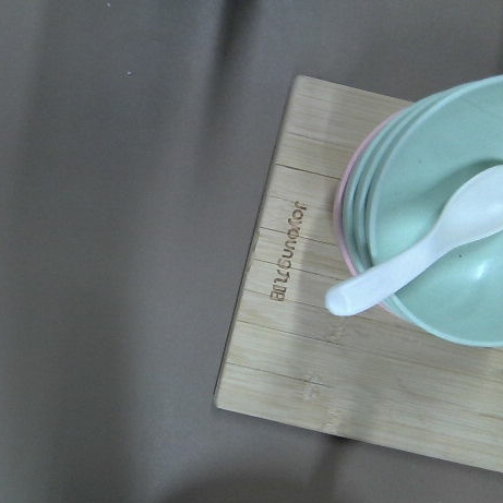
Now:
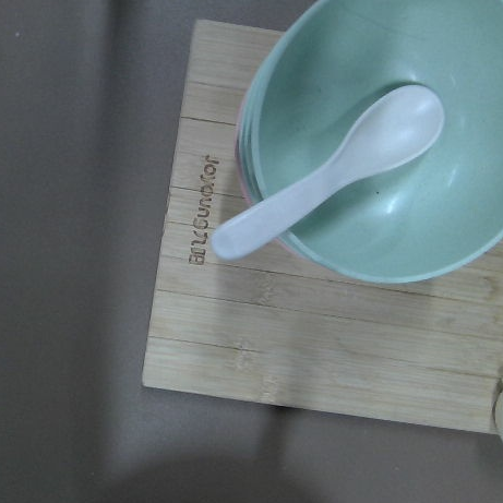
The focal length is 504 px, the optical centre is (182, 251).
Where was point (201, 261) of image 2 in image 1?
[281, 298]
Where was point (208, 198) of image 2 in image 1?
[294, 240]
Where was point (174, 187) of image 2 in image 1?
[263, 227]
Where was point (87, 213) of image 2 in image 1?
[178, 243]
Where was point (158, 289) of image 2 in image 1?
[238, 320]
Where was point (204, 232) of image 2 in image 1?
[287, 272]
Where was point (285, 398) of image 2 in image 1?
[346, 430]
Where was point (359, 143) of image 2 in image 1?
[454, 214]
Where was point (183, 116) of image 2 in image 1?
[277, 163]
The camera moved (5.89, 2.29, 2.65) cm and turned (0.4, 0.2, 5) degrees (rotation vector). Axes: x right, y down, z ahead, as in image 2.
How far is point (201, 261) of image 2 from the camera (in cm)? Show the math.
In image 1: (281, 298)
Lens distortion: small
Without the rotation = (281, 298) rotated by (-0.4, -0.2, -5) degrees = (283, 293)
Parallax in x = 283 - 201 = 82 px
Pixels from centre = 283 - 182 = 101 px
Depth = (focal length · move right - pixels from centre · move ahead) / parallax = (504 · 5.89 - 101 · 2.65) / 82 = (2968.56 - 267.65) / 82 = 2700.91 / 82 = 32.9 cm
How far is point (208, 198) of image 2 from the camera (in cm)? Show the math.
In image 1: (294, 240)
Lens distortion: small
Without the rotation = (294, 240) rotated by (-0.4, -0.2, -5) degrees = (291, 234)
Parallax in x = 291 - 208 = 83 px
Pixels from centre = 291 - 182 = 109 px
Depth = (focal length · move right - pixels from centre · move ahead) / parallax = (504 · 5.89 - 109 · 2.65) / 83 = (2968.56 - 288.85) / 83 = 2679.71 / 83 = 32.3 cm
